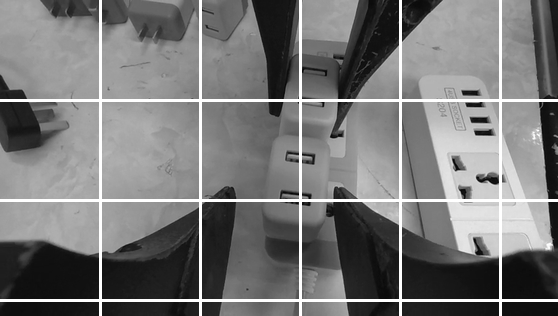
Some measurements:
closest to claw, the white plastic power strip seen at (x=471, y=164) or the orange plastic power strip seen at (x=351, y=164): The orange plastic power strip
